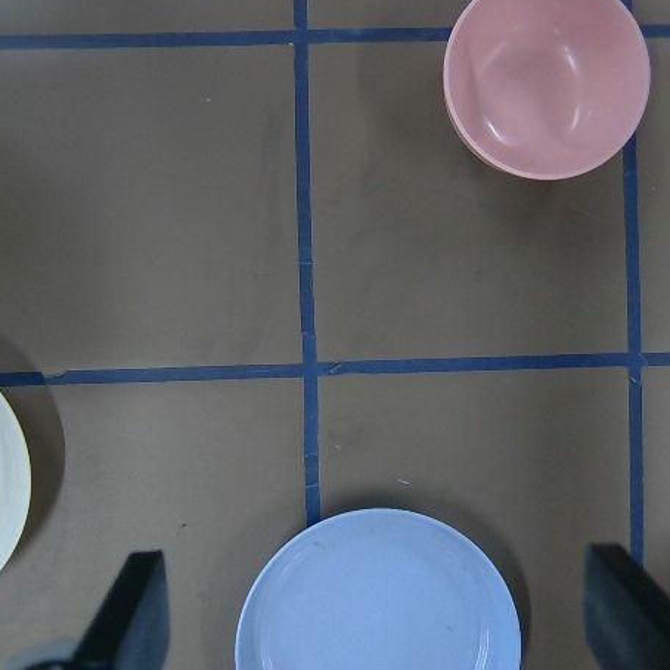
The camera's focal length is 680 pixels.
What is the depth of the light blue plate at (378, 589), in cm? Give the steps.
Physical size ≈ 18.0 cm
Opposite edges: (251, 589), (506, 589)
Apparent size = 506 - 251 = 255 px
Depth = focal length × physical size / apparent size = 680 × 18.0 / 255 = 48.0 cm
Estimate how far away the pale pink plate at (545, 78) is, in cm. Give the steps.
Physical size ≈ 13.6 cm
Opposite edges: (448, 41), (643, 106)
Apparent size = √((643 - 448)² + (106 - 41)²) = 206 px
Depth = focal length × physical size / apparent size = 680 × 13.6 / 206 = 44.9 cm
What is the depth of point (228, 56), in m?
0.488
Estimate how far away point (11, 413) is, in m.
0.461
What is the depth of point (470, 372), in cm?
49.6
